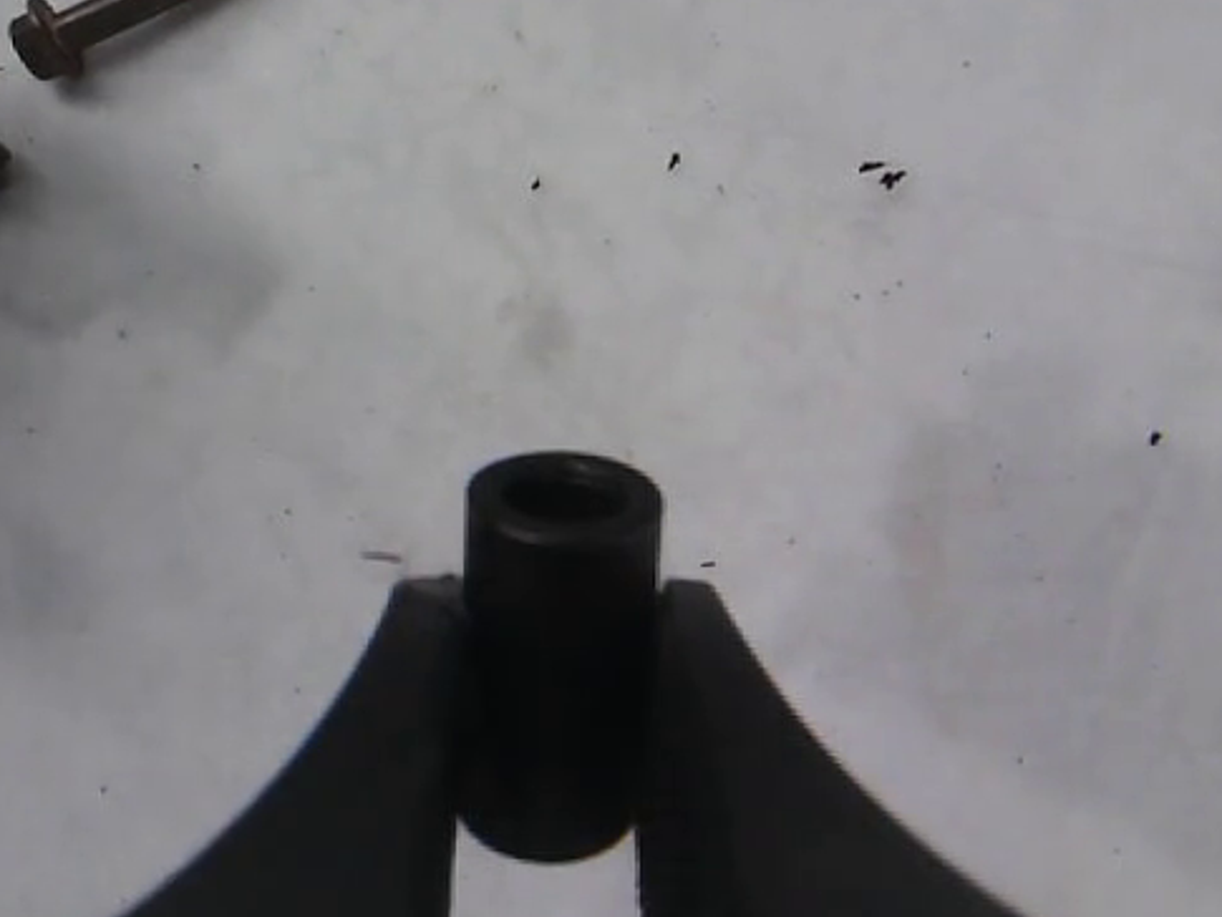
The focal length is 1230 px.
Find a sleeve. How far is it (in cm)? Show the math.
Pixel: (563, 560)
Edge pixels: (547, 861), (566, 451)
Apparent size = √((566 - 547)² + (861 - 451)²) = 410 px
Actual size ≈ 3.7 cm
Depth = focal length · actual size / apparent size = 1230 · 3.7 / 410 = 11.1 cm
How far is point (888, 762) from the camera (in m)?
0.221
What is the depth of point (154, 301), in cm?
27.1
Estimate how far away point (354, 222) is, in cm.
26.6
